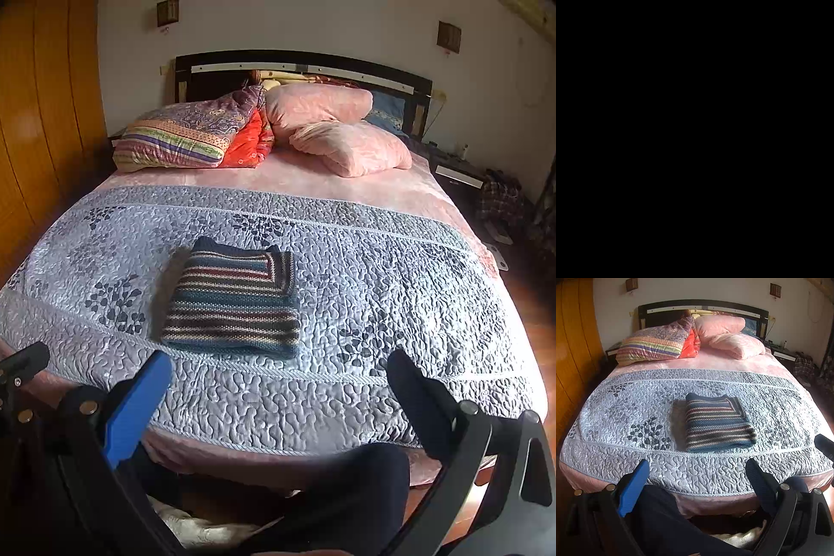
Estimate the camera's range to the striped knit sweater at (717, 423).
Options: 98.9 centimeters | 399.4 centimeters | 49.2 centimeters | 198.7 centimeters
-> 49.2 centimeters
What's the camera depth reading for the spot at pixel (660, 313)?
Options: 309.1 centimeters | 141.6 centimeters
-> 141.6 centimeters
Depth estimate for the spot at pixel (606, 329), please.
Options: 43.1 centimeters | 282.6 centimeters | 151.0 centimeters | 80.7 centimeters
-> 151.0 centimeters
How far from the camera would you say the spot at pixel (724, 471) is?
Options: 29.9 centimeters | 42.0 centimeters | 21.3 centimeters | 59.1 centimeters
-> 42.0 centimeters
the camera and the grey quilted bedspread at (615, 415) more than 130 centimeters apart?
Options: Yes | No
-> No
how far is the striped knit sweater at (717, 423) from the spot at pixel (660, 313) in real life
Options: 286.9 centimeters | 124.1 centimeters | 188.7 centimeters | 81.6 centimeters
-> 188.7 centimeters
How far does the spot at pixel (779, 327) lie from the point of view of this shot?
Options: 81.2 centimeters | 142.2 centimeters
-> 142.2 centimeters
How far off is the spot at pixel (771, 349) from whoever took this picture?
Options: 147.2 centimeters | 225.9 centimeters
-> 147.2 centimeters
